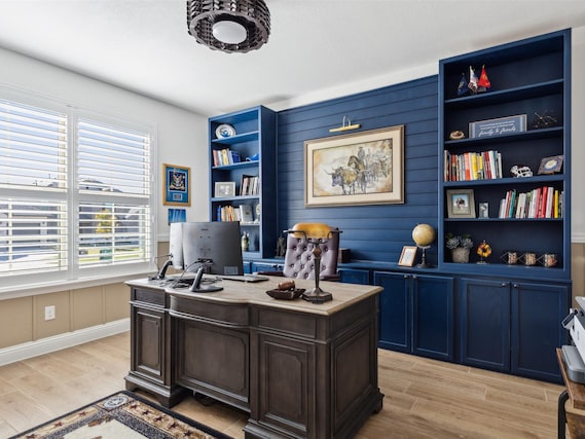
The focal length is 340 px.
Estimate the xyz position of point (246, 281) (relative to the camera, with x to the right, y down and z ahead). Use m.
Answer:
(-0.34, 0.45, 2.52)

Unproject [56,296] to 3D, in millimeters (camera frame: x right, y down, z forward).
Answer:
(-2335, 763, 3466)

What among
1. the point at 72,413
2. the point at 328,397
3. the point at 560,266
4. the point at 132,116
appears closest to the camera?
the point at 328,397

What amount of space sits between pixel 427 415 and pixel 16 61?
14.7 ft

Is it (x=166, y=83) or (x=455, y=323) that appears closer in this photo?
(x=455, y=323)

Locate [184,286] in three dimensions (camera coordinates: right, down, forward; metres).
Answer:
(-0.75, 0.46, 2.40)

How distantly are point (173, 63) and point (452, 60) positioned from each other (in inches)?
103

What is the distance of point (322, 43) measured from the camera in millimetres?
3024

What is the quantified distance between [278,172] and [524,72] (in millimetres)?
2778

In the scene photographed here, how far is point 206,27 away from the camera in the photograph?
2.14 metres

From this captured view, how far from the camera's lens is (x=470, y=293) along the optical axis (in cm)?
286

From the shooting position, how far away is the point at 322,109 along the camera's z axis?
408 centimetres

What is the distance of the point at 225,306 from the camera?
6.63 ft

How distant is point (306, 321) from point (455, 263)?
1.84m

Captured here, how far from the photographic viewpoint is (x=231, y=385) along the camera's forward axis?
2.09 meters

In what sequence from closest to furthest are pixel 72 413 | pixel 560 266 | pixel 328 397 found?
pixel 328 397 → pixel 72 413 → pixel 560 266

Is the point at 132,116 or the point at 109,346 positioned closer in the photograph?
the point at 109,346

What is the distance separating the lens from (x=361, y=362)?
205 centimetres

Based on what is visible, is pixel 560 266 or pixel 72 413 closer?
pixel 72 413

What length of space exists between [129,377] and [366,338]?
178 centimetres

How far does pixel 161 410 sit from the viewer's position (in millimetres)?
2273

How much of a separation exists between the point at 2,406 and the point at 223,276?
1.71 meters

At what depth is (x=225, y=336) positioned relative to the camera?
2114mm
